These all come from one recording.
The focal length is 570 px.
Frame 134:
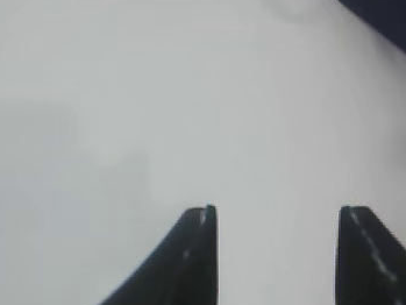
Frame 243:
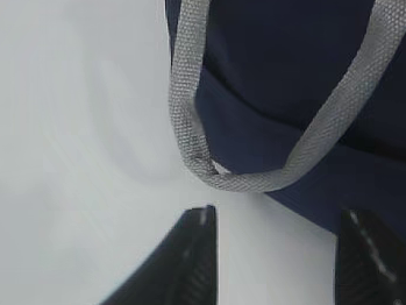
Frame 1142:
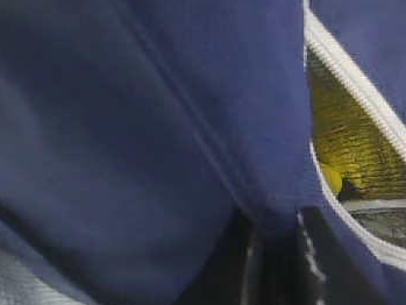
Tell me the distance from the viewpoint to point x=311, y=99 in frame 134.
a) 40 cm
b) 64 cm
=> a)
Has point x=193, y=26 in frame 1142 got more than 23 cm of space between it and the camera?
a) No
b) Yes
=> a)
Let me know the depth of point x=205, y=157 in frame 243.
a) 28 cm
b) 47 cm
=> a)
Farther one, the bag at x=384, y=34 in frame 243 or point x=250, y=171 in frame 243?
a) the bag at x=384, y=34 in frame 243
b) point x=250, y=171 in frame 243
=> b)
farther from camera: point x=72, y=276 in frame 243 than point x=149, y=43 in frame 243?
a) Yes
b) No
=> b)
